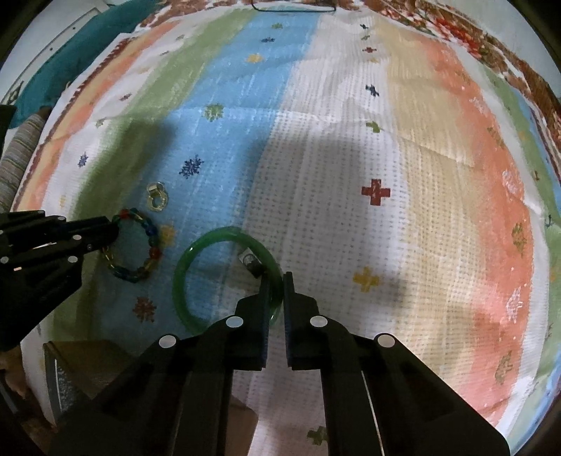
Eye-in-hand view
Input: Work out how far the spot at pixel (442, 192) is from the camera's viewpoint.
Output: 13.3 cm.
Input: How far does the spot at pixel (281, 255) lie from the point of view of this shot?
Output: 13.1 cm.
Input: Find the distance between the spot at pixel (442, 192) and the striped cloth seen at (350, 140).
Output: 8.5 cm.
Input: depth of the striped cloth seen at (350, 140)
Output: 14.9 cm.
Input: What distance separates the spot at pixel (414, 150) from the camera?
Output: 14.4 cm.
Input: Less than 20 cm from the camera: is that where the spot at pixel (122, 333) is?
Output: Yes.
